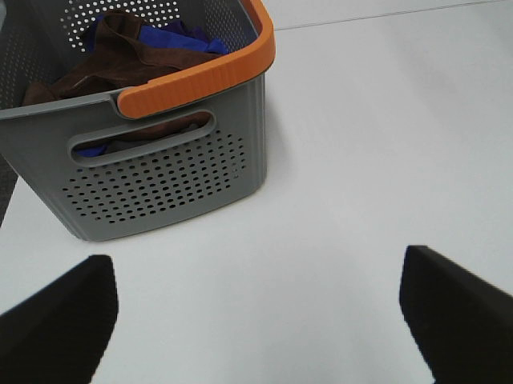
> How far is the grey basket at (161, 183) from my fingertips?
27.5 cm
